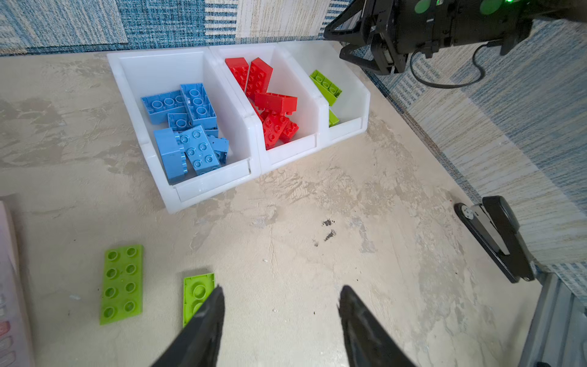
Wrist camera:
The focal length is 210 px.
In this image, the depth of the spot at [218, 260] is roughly 25 cm.
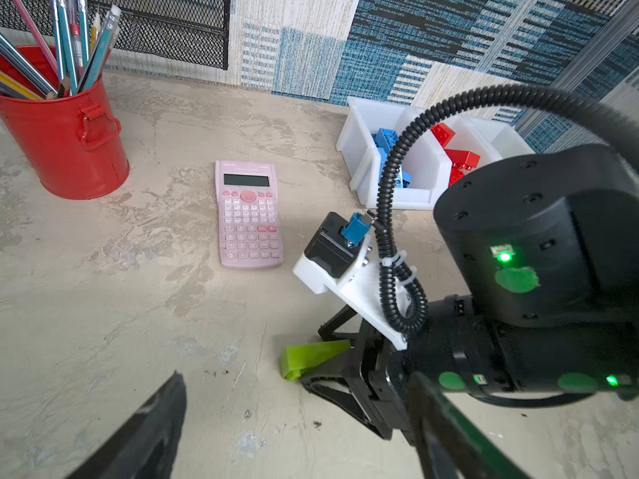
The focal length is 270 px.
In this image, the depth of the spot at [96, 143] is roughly 25 cm.
